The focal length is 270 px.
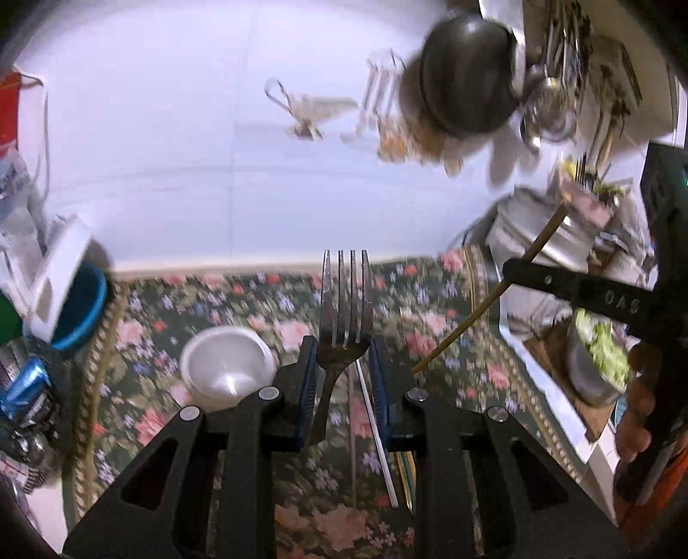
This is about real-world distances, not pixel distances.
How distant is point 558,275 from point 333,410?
0.932ft

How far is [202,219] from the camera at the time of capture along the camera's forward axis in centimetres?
35.8

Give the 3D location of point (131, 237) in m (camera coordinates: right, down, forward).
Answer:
(-0.345, -0.064, 0.321)

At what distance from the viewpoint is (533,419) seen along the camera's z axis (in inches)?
12.67

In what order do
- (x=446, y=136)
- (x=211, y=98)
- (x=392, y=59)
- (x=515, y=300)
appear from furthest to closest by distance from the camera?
(x=515, y=300), (x=446, y=136), (x=392, y=59), (x=211, y=98)

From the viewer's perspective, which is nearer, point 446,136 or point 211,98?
point 211,98

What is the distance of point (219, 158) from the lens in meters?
0.311

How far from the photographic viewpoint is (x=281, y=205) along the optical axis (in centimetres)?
39.2

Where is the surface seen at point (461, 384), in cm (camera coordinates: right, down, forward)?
(18.1, 16.6, 35.9)

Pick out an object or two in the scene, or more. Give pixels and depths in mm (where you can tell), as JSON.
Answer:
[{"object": "white cup", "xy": [225, 366], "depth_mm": 252}, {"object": "white chopstick", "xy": [377, 439]}, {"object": "wooden chopstick", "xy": [486, 301]}, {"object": "metal fork", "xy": [344, 318], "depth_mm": 127}, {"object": "flowered cloth", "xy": [451, 344]}]

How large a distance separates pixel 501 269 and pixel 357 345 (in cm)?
46.1

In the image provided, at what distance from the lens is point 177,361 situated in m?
0.292

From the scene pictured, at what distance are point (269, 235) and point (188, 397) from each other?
278mm

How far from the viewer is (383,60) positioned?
0.283 meters

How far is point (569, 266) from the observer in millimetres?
360

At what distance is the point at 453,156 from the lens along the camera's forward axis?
0.430 metres

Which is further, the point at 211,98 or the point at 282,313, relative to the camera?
the point at 282,313

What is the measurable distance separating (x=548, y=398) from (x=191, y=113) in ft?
2.475
